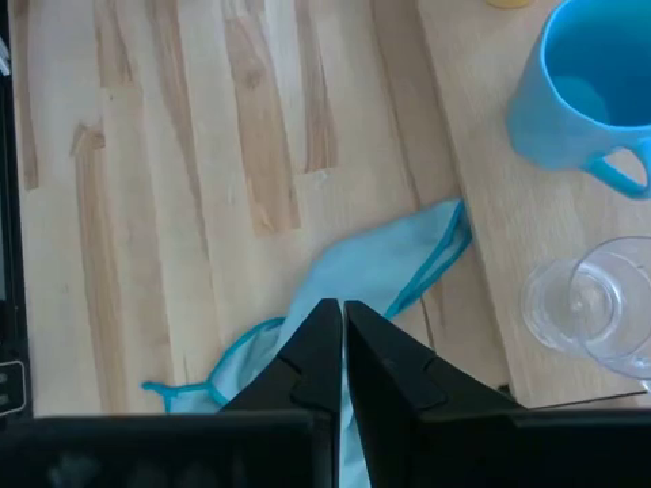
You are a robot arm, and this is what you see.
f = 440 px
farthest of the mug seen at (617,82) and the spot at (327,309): the mug seen at (617,82)
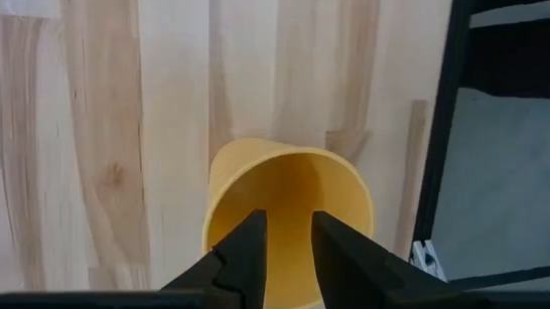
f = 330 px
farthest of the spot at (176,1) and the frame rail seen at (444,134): the frame rail seen at (444,134)
